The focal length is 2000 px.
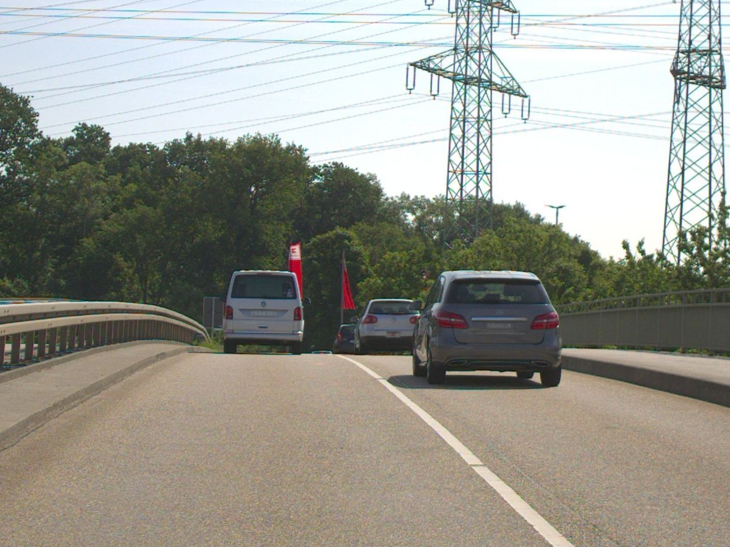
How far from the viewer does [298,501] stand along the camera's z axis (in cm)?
1185

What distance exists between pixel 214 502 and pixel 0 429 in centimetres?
358

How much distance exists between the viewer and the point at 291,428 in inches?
681

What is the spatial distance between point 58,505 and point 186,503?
2.60 feet

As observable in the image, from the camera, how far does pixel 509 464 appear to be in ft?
47.6

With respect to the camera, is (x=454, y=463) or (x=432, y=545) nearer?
(x=432, y=545)

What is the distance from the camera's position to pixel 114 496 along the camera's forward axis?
11.8 m

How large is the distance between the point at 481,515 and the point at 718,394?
41.4 ft

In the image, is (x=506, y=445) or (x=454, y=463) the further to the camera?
(x=506, y=445)

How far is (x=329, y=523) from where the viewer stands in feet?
35.7

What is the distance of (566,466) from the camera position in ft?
47.7

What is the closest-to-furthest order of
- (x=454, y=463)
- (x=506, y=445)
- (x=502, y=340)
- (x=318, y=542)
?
1. (x=318, y=542)
2. (x=454, y=463)
3. (x=506, y=445)
4. (x=502, y=340)

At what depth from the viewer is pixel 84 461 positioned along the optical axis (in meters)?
13.8

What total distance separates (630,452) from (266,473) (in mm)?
3522

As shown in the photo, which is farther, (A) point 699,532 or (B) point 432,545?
(A) point 699,532

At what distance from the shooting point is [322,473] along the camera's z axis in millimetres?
13545

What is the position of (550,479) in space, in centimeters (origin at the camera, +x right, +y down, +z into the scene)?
(125, 138, 1351)

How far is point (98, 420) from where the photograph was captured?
17482 millimetres

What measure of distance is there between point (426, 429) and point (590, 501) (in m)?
5.23

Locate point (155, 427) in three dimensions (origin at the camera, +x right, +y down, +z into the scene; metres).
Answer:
(-1.79, 1.31, 17.07)

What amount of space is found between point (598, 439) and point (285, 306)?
2889cm

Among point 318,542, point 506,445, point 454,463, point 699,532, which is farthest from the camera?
point 506,445

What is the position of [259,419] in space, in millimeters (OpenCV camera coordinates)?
(-962, 1324, 18283)
